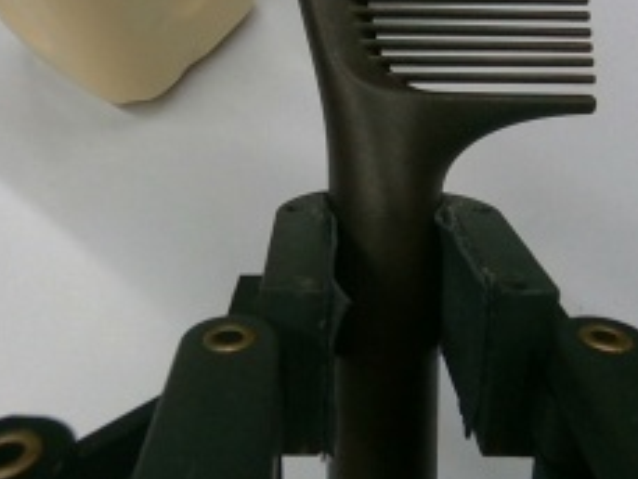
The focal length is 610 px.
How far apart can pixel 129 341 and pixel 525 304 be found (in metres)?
0.16

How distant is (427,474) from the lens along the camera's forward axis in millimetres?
83

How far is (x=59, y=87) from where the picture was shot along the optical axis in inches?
9.50

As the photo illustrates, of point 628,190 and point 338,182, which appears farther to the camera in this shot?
point 628,190

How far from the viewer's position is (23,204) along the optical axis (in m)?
0.22

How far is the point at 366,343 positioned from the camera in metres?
0.08

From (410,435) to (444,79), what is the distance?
4.8 centimetres

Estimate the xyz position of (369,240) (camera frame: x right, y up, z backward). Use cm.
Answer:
(0.7, 0.0, -8.0)

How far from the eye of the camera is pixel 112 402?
190mm

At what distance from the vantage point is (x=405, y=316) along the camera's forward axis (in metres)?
0.08

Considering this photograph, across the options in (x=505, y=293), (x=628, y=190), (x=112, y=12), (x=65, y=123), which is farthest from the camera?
(x=65, y=123)

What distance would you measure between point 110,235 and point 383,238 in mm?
156

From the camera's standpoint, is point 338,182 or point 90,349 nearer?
point 338,182

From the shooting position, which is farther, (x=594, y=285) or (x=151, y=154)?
(x=151, y=154)

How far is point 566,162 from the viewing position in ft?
0.69

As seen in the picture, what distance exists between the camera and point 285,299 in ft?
0.21

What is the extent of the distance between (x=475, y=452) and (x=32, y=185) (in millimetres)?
177

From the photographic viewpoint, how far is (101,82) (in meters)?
0.21

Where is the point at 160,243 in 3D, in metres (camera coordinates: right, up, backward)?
(-0.055, -0.001, -0.211)

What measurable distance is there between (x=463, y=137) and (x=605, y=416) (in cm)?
3.9

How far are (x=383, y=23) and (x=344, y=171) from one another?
21 millimetres

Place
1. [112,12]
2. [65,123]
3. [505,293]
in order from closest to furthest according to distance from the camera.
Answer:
[505,293] → [112,12] → [65,123]

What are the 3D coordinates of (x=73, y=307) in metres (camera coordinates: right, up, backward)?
(-0.081, -0.022, -0.203)
